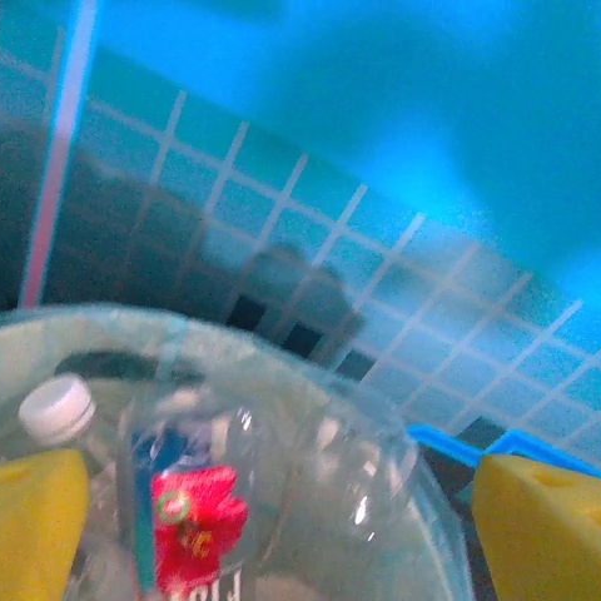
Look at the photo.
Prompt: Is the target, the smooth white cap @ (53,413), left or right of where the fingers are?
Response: left

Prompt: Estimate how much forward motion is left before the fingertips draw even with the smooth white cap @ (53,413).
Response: around 9 cm

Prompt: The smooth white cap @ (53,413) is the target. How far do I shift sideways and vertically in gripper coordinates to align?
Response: 10 cm to the left, then 7 cm down

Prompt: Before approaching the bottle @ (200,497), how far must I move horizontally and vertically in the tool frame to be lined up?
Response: 3 cm to the left, then 9 cm down

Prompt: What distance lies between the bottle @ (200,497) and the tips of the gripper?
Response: around 11 cm

